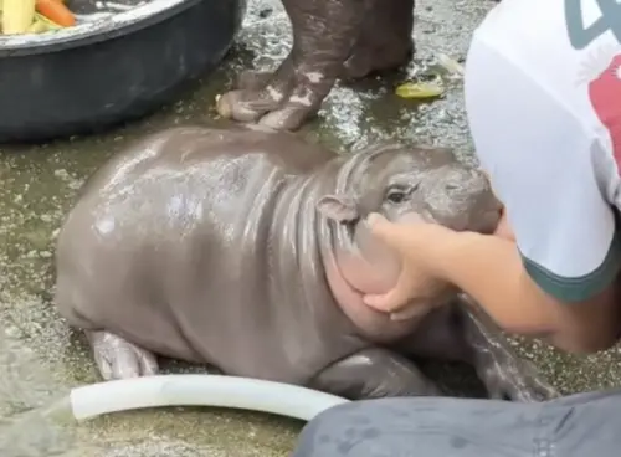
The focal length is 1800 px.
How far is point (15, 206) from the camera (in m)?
3.047
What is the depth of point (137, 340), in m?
2.669
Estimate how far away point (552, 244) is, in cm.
195.1
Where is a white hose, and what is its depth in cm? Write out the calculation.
Position in the image: (199, 395)
Endpoints: (70, 395), (348, 400)
Size in the image = √((348 − 70)² + (400 − 395)²) = 278 px
True size ≈ 39.9 cm
Distance = focal length × true size ÷ size in the image = 1800 × 39.9 ÷ 278 = 258.3 cm
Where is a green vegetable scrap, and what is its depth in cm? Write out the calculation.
Position in the image: (420, 90)
Endpoints: (395, 91), (444, 88)
Size in the image = √((444 − 395)² + (91 − 88)²) = 49 px
True size ≈ 9.0 cm
Distance = focal length × true size ÷ size in the image = 1800 × 9.0 ÷ 49 = 330.6 cm
